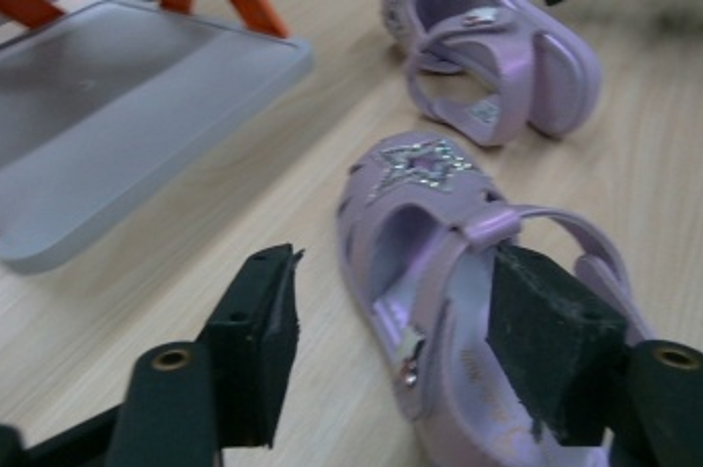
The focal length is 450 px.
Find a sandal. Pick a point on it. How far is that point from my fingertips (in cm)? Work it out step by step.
Where the fingertips would meet: pixel (396, 275), depth: about 11.4 cm
Sandal: pixel (494, 39), depth: about 21.9 cm
Ahead = object depth - fingertip depth = 21.9 - 11.4 = 10.5 cm
Right of the fingertips: about 5.8 cm
Down from the fingertips: about -11.0 cm
Total distance = sqrt(ahead^2 + right^2 + down^2) = sqrt(10.5^2 + 5.8^2 + (-11.0)^2) = 16.3 cm
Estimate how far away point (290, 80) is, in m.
0.307
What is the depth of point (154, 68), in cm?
32.2
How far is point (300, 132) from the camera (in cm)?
27.5
